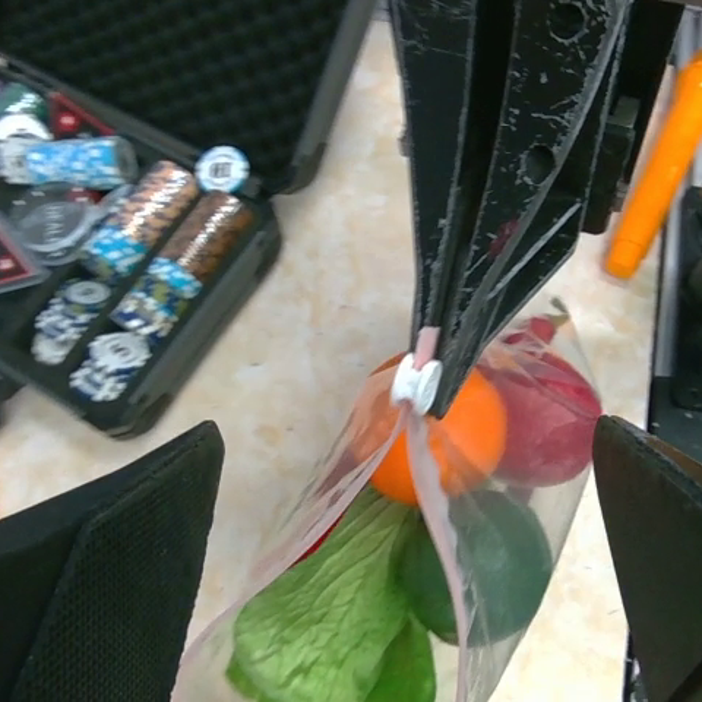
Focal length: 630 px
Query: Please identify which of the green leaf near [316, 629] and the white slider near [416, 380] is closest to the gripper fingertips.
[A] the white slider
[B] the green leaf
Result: [A]
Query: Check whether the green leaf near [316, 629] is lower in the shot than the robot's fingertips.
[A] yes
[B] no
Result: [A]
